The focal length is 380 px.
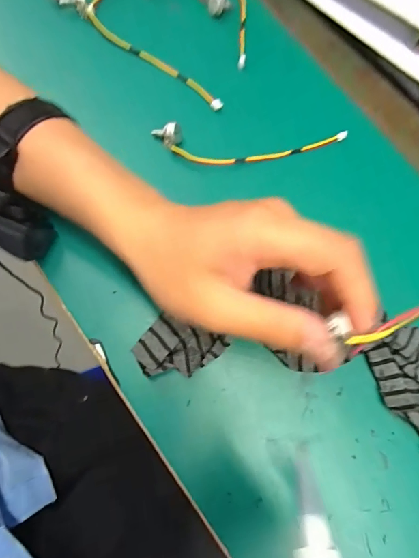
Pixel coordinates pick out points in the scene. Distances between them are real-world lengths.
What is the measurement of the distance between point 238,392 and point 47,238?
7.21 inches

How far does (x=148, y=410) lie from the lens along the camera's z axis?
27.7 centimetres

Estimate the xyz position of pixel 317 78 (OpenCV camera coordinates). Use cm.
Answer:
(9.9, -18.4, 35.1)

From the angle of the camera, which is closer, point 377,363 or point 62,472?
point 377,363

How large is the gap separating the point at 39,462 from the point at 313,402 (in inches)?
11.43

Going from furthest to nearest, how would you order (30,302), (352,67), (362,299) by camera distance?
(30,302) → (352,67) → (362,299)

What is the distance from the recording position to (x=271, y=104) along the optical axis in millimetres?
384

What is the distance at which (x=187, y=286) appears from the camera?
19.2cm

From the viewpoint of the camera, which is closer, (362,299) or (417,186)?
(362,299)

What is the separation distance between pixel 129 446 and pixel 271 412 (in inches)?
8.29

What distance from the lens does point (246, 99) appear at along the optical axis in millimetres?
394

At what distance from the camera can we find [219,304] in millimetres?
187

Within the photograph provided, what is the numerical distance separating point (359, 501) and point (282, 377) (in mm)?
96

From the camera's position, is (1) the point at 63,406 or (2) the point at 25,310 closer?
(1) the point at 63,406

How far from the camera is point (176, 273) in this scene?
7.70 inches

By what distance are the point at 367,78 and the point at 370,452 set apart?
320 mm

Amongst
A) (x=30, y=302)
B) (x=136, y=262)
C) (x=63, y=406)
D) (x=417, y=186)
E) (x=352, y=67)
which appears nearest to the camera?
(x=136, y=262)

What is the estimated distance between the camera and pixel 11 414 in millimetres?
424

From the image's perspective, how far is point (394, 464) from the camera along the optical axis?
270mm

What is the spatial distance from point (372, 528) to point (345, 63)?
0.381 metres

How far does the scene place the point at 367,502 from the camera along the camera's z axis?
26.2 centimetres

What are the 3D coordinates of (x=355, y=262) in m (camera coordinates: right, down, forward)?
(0.062, -0.007, 0.163)

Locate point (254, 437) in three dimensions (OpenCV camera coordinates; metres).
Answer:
(0.032, 0.112, 0.271)
